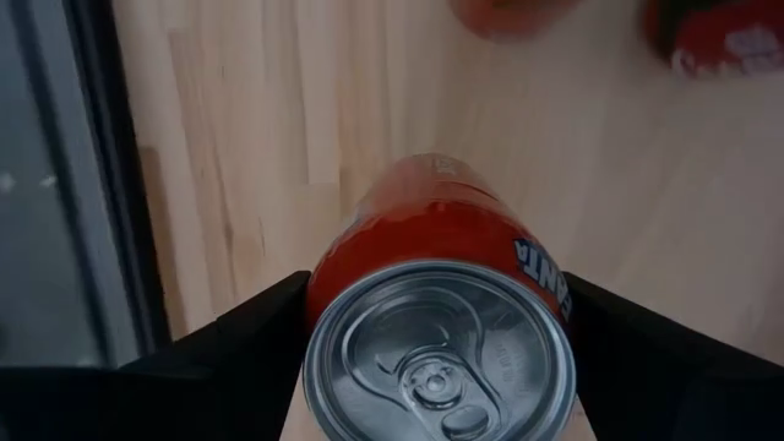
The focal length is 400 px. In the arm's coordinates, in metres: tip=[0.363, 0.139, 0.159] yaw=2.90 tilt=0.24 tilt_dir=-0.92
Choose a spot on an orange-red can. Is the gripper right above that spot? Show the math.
Orange-red can: pixel (429, 246)
Spot straight below the gripper: (431, 293)
Offset right in the picture: about 0.003 m
Offset up in the picture: about 0.020 m
Picture right, in the arm's axes = (cos(yaw), sin(yaw)) = (cos(2.90), sin(2.90)) = (-0.971, 0.239)
Picture up, in the arm's axes = (-sin(yaw), cos(yaw)) = (-0.239, -0.971)
Move = offset right * picture right + offset up * picture up = 0.003 * (-0.971, 0.239) + 0.020 * (-0.239, -0.971) = (-0.008, -0.019) m
Target = tip + move = (0.363, 0.139) + (-0.008, -0.019) = (0.355, 0.120) m
Distance to move = sqrt((-0.008)^2 + (-0.019)^2) = 0.021 m
Lined up (within 0.02 m)? 0.021 >= 0.02, so no
